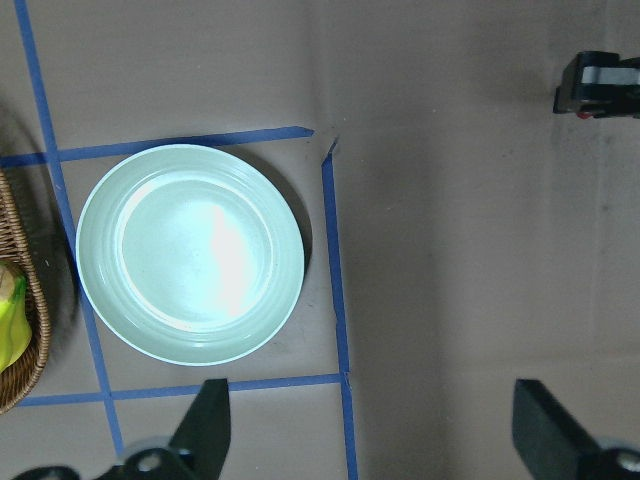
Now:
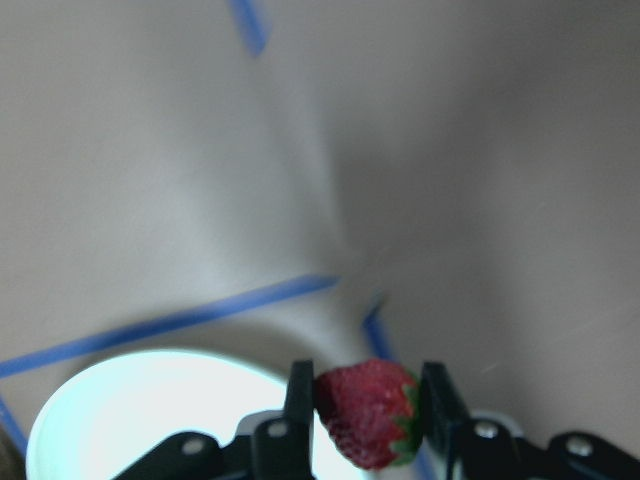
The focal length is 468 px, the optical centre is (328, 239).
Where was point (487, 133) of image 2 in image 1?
[439, 36]
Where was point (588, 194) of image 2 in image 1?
[488, 86]
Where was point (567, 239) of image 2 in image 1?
[473, 112]
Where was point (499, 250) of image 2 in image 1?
[433, 112]
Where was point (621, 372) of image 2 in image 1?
[492, 208]
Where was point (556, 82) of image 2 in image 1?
[480, 15]
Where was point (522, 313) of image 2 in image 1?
[440, 157]
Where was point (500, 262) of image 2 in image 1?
[433, 120]
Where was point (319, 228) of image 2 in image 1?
[329, 76]
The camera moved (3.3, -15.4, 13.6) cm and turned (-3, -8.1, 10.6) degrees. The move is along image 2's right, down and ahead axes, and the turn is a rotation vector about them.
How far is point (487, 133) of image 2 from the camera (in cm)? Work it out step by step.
Match in image 1: (439, 36)
Lens distortion: small
Corrected for the turn = (439, 36) rotated by (3, 8.1, -10.6) degrees = (470, -27)
Disparity in y = -27 - 133 = -160 px
Pixels from centre = -27 - 239 = -266 px
Depth = (focal length * move down - pixels from centre * move ahead) / disparity = (468 * (-15.4) - (-266) * 13.6) / (-160) = (-7207.2 - (-3617.6)) / (-160) = -3589.6 / (-160) = 22.4 cm
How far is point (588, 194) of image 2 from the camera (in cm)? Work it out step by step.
Match in image 1: (488, 86)
Lens distortion: small
Corrected for the turn = (488, 86) rotated by (3, 8.1, -10.6) degrees = (533, 13)
Disparity in y = 13 - 194 = -181 px
Pixels from centre = 13 - 239 = -226 px
Depth = (focal length * move down - pixels from centre * move ahead) / disparity = (468 * (-15.4) - (-226) * 13.6) / (-181) = (-7207.2 - (-3073.6)) / (-181) = -4133.6 / (-181) = 22.8 cm
